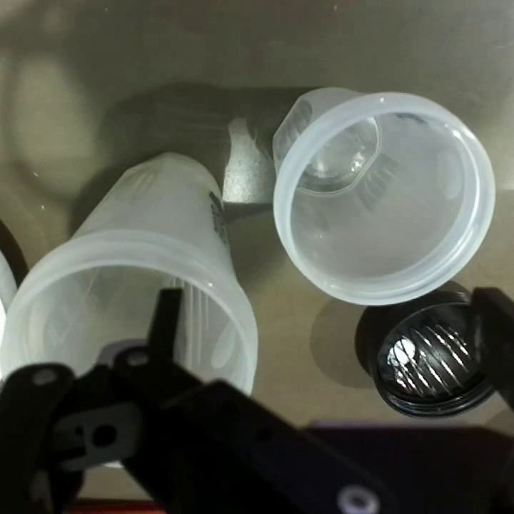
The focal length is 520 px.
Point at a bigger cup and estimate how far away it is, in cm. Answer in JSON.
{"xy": [385, 191], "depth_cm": 30.6}
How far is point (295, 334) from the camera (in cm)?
39.6
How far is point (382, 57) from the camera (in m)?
0.318
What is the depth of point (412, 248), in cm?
25.4
